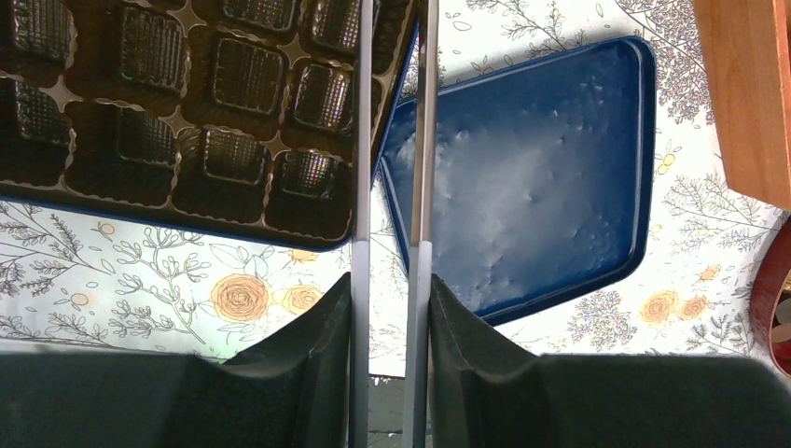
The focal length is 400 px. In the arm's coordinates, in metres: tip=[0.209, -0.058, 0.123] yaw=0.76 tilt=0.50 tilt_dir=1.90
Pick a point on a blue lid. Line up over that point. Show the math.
Blue lid: at (545, 125)
Going straight down, the gripper lands at: (353, 184)
Gap right in the picture ~ 0.126 m
Gap up in the picture ~ 0.034 m
Picture right, in the arm's axes = (cos(yaw), sin(yaw)) = (cos(0.76), sin(0.76)) = (0.725, 0.689)
Picture up, in the arm's axes = (-sin(yaw), cos(yaw)) = (-0.689, 0.725)
Move = gap right * picture right + gap up * picture up = 0.126 * (0.725, 0.689) + 0.034 * (-0.689, 0.725) = (0.068, 0.111) m
Goal = tip + move = (0.209, -0.058) + (0.068, 0.111) = (0.277, 0.053) m
Length of the move = sqrt(0.068**2 + 0.111**2) = 0.130 m
Lined up to begin with (within 0.02 m)? 0.130 >= 0.02, so no
